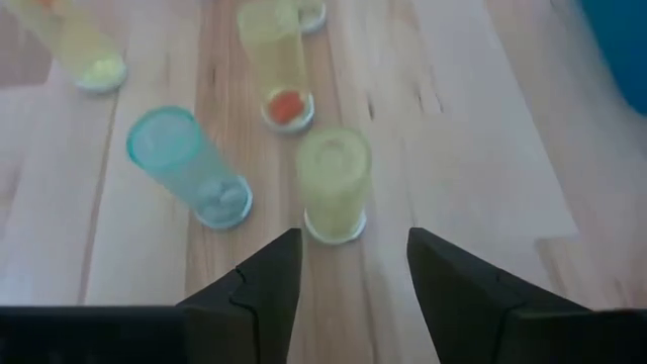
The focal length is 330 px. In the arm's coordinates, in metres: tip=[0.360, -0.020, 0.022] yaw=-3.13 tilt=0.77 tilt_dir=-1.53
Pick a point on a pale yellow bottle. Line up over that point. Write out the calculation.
Pale yellow bottle: at (334, 184)
Where the gripper would land: (350, 260)
Gap right in the image ≈ -0.008 m
Gap up in the image ≈ 0.011 m
Image right, in the arm's axes = (cos(yaw), sin(yaw)) = (cos(-3.13), sin(-3.13)) = (-1.000, -0.012)
Image up, in the arm's axes = (-sin(yaw), cos(yaw)) = (0.012, -1.000)
Move = gap right × image right + gap up × image up = -0.008 × (-1.000, -0.012) + 0.011 × (0.012, -1.000) = (0.008, -0.011) m
New position = tip + move = (0.360, -0.020) + (0.008, -0.011) = (0.368, -0.031) m
Distance to move = √(0.008² + (-0.011)²) = 0.014 m
Lined up before moving (within 0.02 m)? 0.014 < 0.02, so yes
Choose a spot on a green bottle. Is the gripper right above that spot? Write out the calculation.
Green bottle: at (189, 168)
Where the gripper would land: (350, 260)
Gap right in the image ≈ -0.053 m
Gap up in the image ≈ 0.018 m
Image right, in the arm's axes = (cos(yaw), sin(yaw)) = (cos(-3.13), sin(-3.13)) = (-1.000, -0.012)
Image up, in the arm's axes = (-sin(yaw), cos(yaw)) = (0.012, -1.000)
Move = gap right × image right + gap up × image up = -0.053 × (-1.000, -0.012) + 0.018 × (0.012, -1.000) = (0.053, -0.017) m
New position = tip + move = (0.360, -0.020) + (0.053, -0.017) = (0.413, -0.037) m
Distance to move = √(0.053² + (-0.017)²) = 0.056 m
Lined up (within 0.02 m)? 0.056 ≥ 0.02, so no
